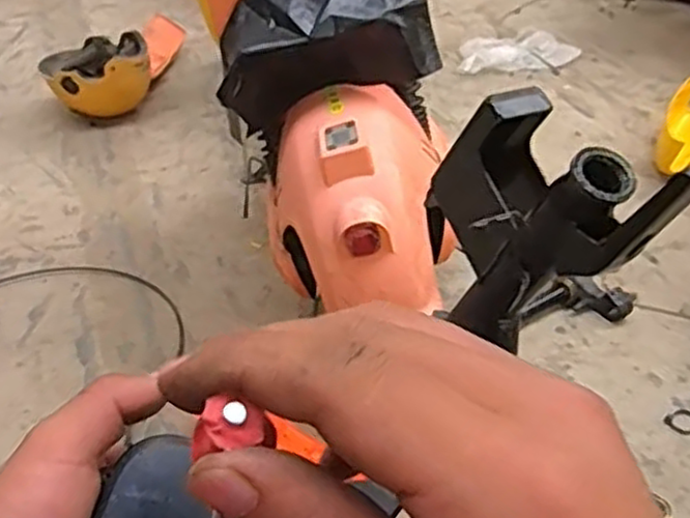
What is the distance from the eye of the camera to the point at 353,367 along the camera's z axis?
5.49 inches

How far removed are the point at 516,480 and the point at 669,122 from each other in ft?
5.53

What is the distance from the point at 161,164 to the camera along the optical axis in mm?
1610

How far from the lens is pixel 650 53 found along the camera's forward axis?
2.06 metres

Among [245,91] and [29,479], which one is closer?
[29,479]

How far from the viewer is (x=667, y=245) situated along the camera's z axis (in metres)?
1.39

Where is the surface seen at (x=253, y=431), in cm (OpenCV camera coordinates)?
(-1.9, 3.6, 14.7)

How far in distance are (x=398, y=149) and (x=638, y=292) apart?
60.1 centimetres

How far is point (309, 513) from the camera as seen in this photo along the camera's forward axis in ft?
0.46

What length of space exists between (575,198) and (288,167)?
49.3cm

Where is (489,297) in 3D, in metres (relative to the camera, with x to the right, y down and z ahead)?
(0.105, 0.031, 0.554)

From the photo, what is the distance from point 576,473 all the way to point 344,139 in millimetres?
753

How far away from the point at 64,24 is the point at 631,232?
215.9 centimetres

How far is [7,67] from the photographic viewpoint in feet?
6.58

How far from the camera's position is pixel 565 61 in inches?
79.15

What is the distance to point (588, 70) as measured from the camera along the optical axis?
1978mm

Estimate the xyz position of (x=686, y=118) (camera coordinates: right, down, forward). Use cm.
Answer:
(70.5, -28.0, 166.5)

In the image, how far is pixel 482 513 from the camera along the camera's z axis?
0.13 metres

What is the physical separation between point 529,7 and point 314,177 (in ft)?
5.56
